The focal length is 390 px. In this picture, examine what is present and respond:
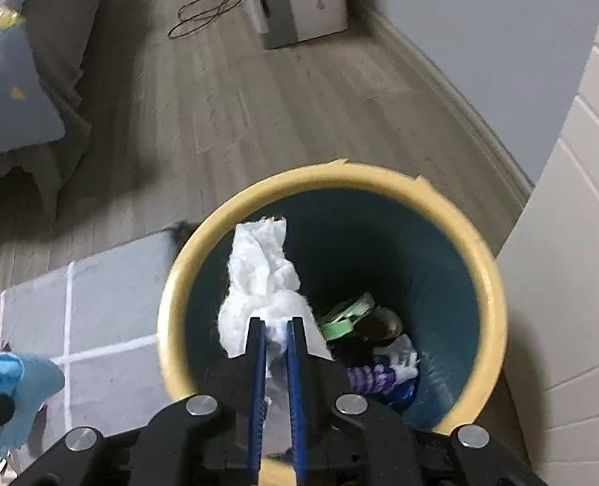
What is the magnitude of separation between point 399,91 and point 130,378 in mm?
729

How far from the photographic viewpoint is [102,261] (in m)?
0.360

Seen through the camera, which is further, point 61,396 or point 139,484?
point 61,396

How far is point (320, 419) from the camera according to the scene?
2.94 inches

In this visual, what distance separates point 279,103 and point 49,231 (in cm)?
57.9

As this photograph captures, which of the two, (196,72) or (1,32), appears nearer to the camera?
(1,32)

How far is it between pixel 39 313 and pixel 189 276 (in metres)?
0.201

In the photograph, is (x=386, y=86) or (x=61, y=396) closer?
(x=61, y=396)

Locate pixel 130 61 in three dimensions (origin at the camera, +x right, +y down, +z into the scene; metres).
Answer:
(-0.523, -0.570, 1.028)

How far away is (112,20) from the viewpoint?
127.4 cm

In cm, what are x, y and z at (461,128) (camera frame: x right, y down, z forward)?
(30.2, -21.1, 65.0)

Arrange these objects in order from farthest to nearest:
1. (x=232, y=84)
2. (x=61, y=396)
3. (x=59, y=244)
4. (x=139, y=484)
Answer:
(x=232, y=84)
(x=59, y=244)
(x=61, y=396)
(x=139, y=484)

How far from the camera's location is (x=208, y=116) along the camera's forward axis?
80.7 cm

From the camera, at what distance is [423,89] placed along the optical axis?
2.395 ft

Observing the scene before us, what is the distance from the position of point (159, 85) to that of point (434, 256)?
878 millimetres

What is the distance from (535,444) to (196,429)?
0.483 meters

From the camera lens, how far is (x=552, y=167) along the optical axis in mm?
268

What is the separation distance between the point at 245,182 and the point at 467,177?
397 mm

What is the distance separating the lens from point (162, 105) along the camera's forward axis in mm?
864

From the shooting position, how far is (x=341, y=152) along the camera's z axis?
27.22 inches

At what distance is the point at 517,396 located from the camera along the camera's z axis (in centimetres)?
41.0

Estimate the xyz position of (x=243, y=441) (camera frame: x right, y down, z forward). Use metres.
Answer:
(-0.011, 0.040, 0.069)

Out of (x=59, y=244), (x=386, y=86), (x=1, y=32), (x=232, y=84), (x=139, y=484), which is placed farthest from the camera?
(x=232, y=84)
